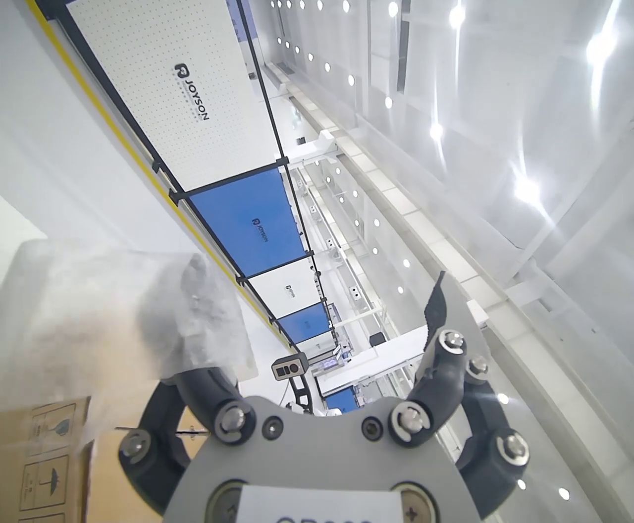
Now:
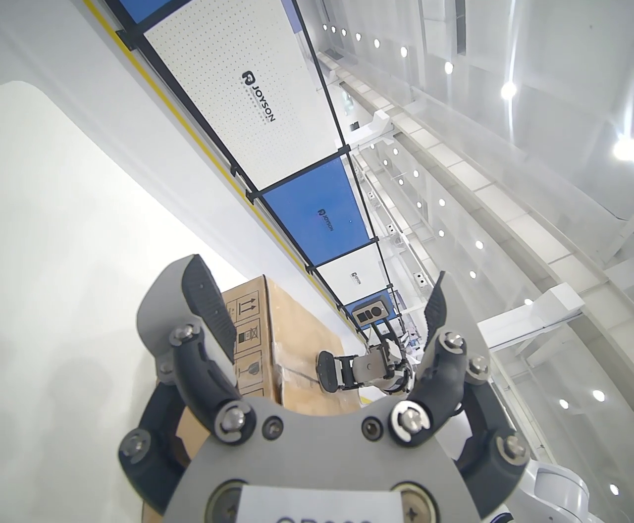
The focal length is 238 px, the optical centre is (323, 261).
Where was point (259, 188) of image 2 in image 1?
[186, 189]
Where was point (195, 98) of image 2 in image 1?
[117, 81]
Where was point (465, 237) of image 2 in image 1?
[395, 256]
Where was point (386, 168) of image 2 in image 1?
[328, 185]
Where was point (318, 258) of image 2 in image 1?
[250, 269]
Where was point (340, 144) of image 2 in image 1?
[278, 155]
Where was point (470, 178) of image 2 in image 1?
[400, 203]
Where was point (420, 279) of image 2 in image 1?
[355, 293]
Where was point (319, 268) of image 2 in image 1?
[251, 280]
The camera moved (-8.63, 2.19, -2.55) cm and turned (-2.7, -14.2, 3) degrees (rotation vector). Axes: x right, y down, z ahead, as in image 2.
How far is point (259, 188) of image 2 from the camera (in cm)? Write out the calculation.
Match in image 1: (186, 189)
Lens distortion: small
Without the rotation = (186, 189) rotated by (2.7, 14.2, -3) degrees = (251, 190)
Disparity in x = 251 - 259 = -8 px, too small to triangulate
Depth: about 249.1 cm
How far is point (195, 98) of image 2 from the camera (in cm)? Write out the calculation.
Match in image 1: (117, 81)
Lens distortion: too large to triangulate
Depth: about 179.6 cm
